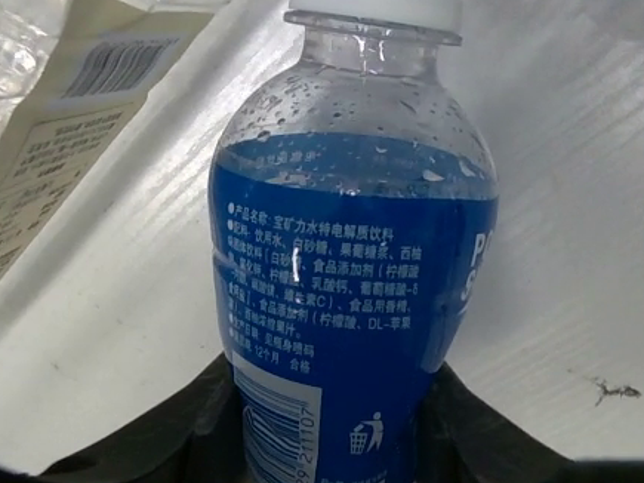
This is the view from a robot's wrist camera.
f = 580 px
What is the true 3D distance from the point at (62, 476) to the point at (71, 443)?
distance from the point at (62, 476) to the point at (71, 443) is roughly 16 cm
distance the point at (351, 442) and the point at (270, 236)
distance from the point at (351, 442) to the point at (270, 236) is roughly 4 cm
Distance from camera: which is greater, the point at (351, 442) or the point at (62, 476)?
For the point at (351, 442) versus the point at (62, 476), the deeper object is the point at (351, 442).
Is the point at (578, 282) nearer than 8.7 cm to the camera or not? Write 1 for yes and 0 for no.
0
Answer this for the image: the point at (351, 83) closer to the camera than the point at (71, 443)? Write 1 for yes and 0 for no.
1
